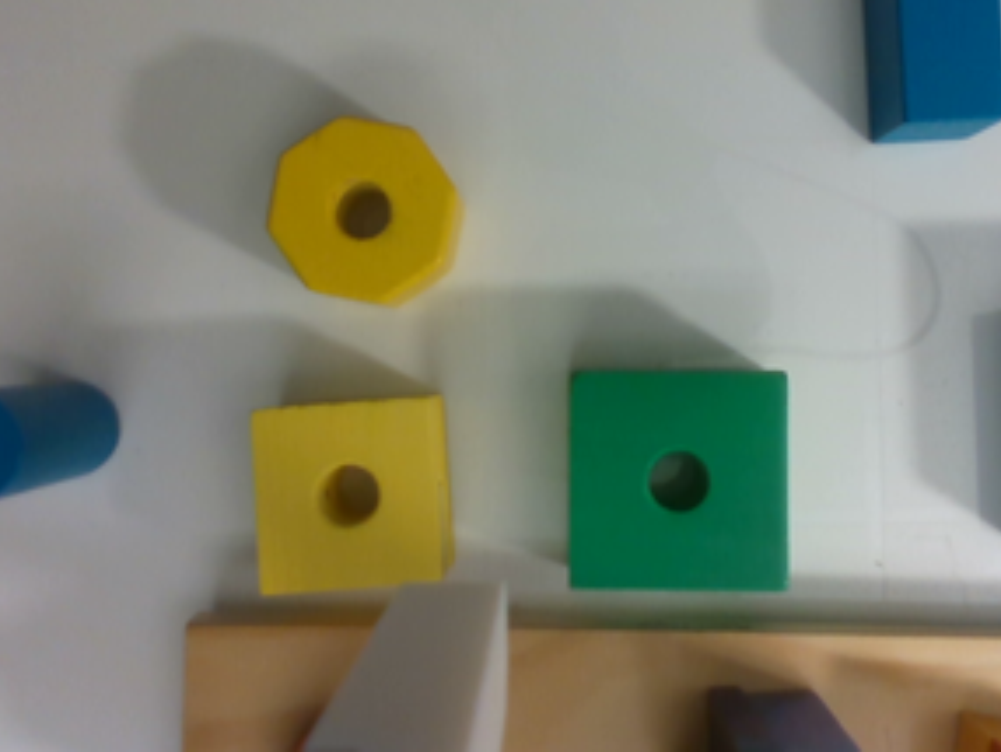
To reach the yellow square block seen at (351, 473), which way would the green block seen at (680, 452) need to slide across the image, right or left?
left
For the yellow square block seen at (351, 473) to reach the green block seen at (680, 452), which depth direction relative to the camera is needed: farther or closer?
closer
which way does the green block seen at (680, 452) need to move to get to the yellow octagon seen at (369, 211)? left or right?
left
To drag the green block seen at (680, 452) across to the yellow octagon seen at (369, 211), does it go up or down in the image?
up
Is the yellow octagon seen at (369, 211) narrow enough for gripper fingers that max out at 3in? Yes or no?
yes
